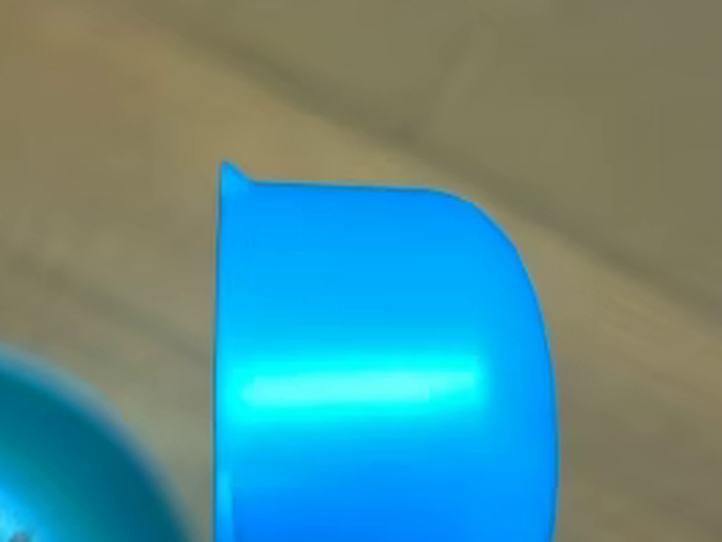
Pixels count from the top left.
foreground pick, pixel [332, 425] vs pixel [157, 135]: Pixel [332, 425]
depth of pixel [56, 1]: 450 mm
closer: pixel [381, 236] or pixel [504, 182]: Pixel [381, 236]
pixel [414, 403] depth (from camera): 112 mm
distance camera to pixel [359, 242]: 125 mm
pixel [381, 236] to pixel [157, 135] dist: 325 mm
